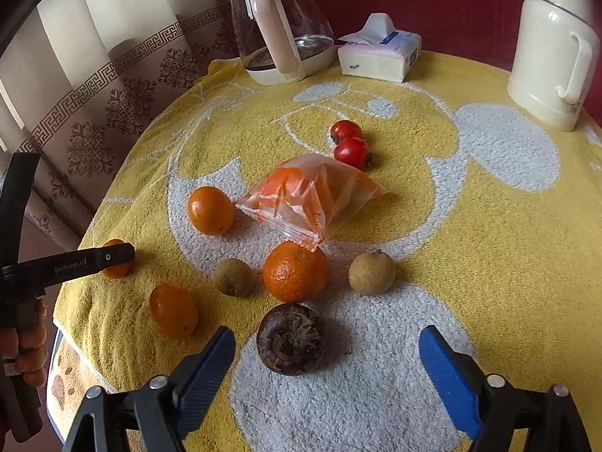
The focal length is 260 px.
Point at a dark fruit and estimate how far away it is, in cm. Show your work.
Location: (291, 339)
Edge pixels: (281, 303), (296, 376)
Size in the image = √((296 − 281)² + (376 − 303)²) = 75 px
Actual size ≈ 4.1 cm
Distance = focal length × actual size ÷ size in the image = 260 × 4.1 ÷ 75 = 14.2 cm
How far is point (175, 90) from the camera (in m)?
0.522
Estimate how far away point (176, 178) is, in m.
0.250
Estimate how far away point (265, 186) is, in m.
0.151
